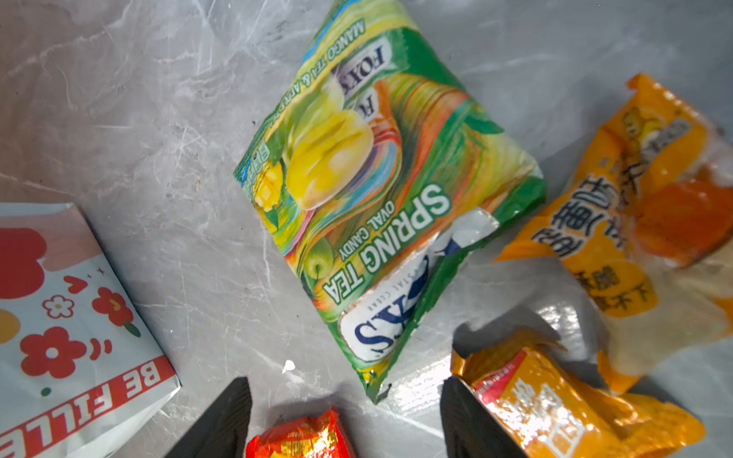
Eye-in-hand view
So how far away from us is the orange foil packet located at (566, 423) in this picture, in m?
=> ~0.115 m.
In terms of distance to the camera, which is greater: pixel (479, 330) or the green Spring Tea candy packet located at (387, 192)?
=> Pixel (479, 330).
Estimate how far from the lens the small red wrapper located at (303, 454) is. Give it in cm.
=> ~17.0 cm.
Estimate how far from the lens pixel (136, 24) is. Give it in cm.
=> ~21.0 cm.
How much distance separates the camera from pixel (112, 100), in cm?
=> ~23.4 cm.
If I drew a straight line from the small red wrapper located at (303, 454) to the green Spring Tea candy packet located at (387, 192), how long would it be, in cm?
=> ~15.6 cm.
